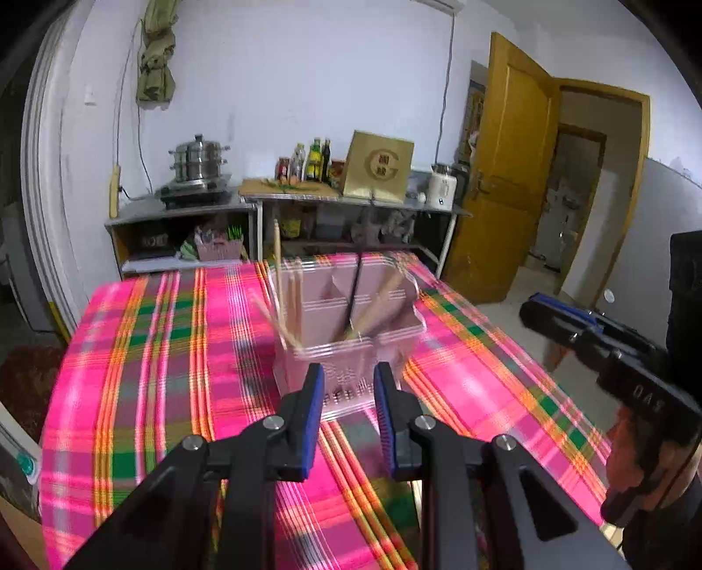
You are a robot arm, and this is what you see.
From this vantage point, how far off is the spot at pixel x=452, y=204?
130.0 centimeters

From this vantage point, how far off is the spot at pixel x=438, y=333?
44.0 centimeters

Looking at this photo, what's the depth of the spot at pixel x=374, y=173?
111.4 centimeters

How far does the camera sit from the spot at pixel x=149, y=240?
102.9 centimeters

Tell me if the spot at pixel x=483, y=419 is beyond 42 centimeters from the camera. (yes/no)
no

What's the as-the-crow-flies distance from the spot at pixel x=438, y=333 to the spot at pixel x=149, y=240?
130.7 centimeters

